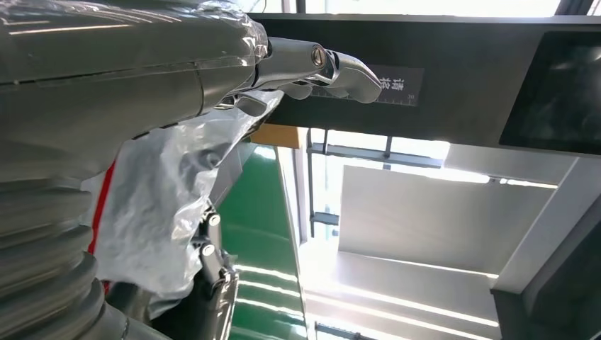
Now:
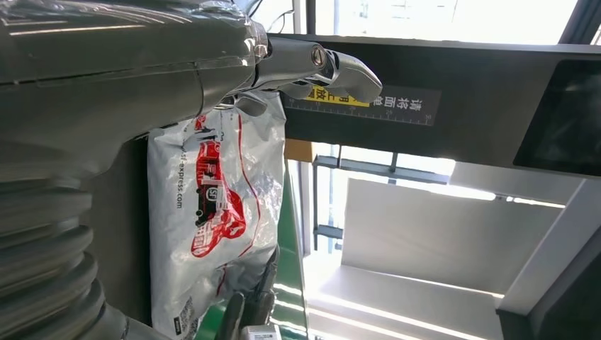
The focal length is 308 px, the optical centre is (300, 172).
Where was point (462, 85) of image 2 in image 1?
[447, 63]
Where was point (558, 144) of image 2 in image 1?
[544, 121]
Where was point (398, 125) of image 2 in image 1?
[383, 107]
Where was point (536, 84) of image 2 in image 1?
[521, 60]
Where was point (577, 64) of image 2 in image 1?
[563, 37]
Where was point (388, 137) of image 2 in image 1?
[372, 119]
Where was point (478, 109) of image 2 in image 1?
[464, 87]
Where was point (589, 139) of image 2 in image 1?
[575, 116]
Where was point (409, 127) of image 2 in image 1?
[395, 109]
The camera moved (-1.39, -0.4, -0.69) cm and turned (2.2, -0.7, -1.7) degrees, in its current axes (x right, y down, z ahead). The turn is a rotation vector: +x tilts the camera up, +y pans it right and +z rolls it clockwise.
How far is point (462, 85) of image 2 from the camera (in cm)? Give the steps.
Match in image 1: (447, 63)
Lens distortion: small
Corrected for the turn = (447, 63) rotated by (-2.2, 0.7, 1.7) degrees = (453, 80)
Shift in x = 453 - 462 = -9 px, too small to triangulate
Depth by eye ≈ 33.0 cm
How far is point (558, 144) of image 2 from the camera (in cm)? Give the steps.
Match in image 1: (544, 121)
Lens distortion: small
Corrected for the turn = (544, 121) rotated by (-2.2, 0.7, 1.7) degrees = (550, 140)
Shift in x = 550 - 558 = -8 px, too small to triangulate
Depth by eye ≈ 32.8 cm
